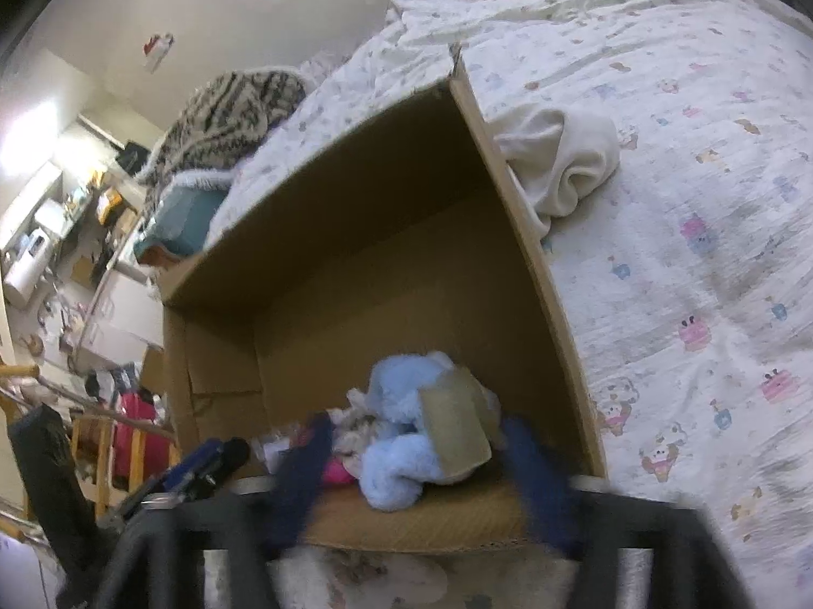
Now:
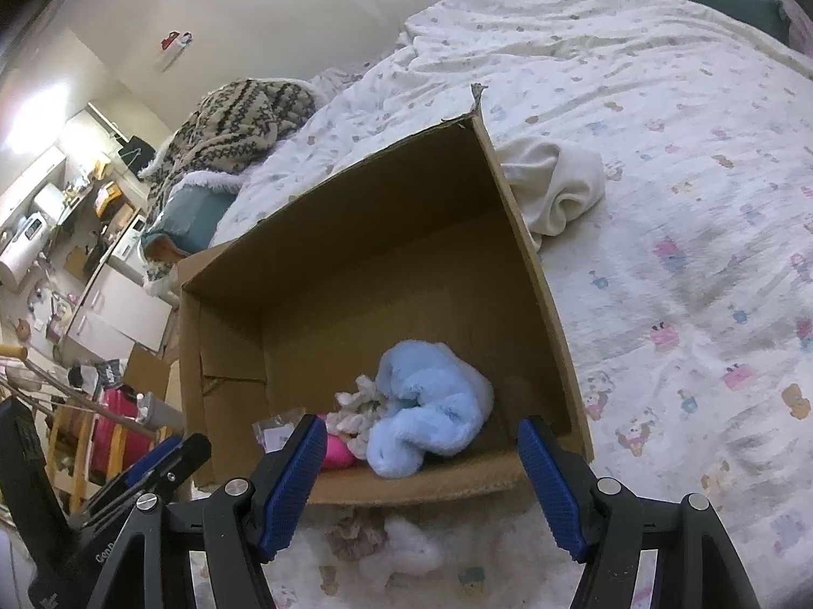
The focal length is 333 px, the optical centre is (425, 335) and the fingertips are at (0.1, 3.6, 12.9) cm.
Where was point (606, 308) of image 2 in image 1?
[628, 300]
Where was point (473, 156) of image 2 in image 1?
[456, 129]
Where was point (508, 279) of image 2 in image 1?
[512, 272]
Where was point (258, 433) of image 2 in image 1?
[257, 449]
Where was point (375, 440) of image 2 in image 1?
[368, 470]
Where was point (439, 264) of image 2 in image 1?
[433, 256]
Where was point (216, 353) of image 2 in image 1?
[206, 368]
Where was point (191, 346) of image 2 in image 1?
[178, 364]
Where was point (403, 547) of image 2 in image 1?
[404, 578]
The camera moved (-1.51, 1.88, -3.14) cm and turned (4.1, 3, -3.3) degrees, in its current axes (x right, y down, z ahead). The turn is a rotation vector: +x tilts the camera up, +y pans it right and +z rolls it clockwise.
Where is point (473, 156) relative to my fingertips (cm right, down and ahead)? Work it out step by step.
Match in image 1: (456, 129)
Lens distortion: large, but it has little effect on this depth
Corrected for the turn = (456, 129) rotated by (-4.1, -3, 3.3) degrees = (448, 163)
Shift in x = 448 - 473 = -25 px
Pixels from centre = 448 - 425 = 23 px
Depth = (focal length * move right - pixels from centre * move ahead) / shift = (333 * (-1.51) - 23 * (-3.14)) / (-25) = (-502.83 - (-72.22)) / (-25) = -430.61 / (-25) = 17.2 cm
Right of the camera ≈ 2.8 cm
Down from the camera ≈ -10.4 cm
From the fingertips = (right, down, depth) - fingertips = (2.8, -10.4, 17.2) - (0.1, 3.6, 12.9) = (2.7, -14.0, 4.3) cm
Is that point where the fingertips would close? no
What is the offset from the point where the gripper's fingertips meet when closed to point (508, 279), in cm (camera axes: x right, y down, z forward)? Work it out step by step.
Match in image 1: (512, 272)
Lens distortion: small
Corrected for the turn = (512, 272) rotated by (-4.1, -3, 3.3) degrees = (496, 301)
Shift in y = 301 - 279 = 22 px
Pixels from centre = 301 - 335 = -34 px
Depth = (focal length * move down - pixels from centre * move ahead) / shift = (333 * 1.88 - (-34) * (-3.14)) / 22 = (626.04 - 106.76) / 22 = 519.28 / 22 = 23.6 cm
Right of the camera ≈ 6.1 cm
Down from the camera ≈ -4.1 cm
From the fingertips = (right, down, depth) - fingertips = (6.1, -4.1, 23.6) - (0.1, 3.6, 12.9) = (6.0, -7.7, 10.7) cm
Is that point where the fingertips would close? no
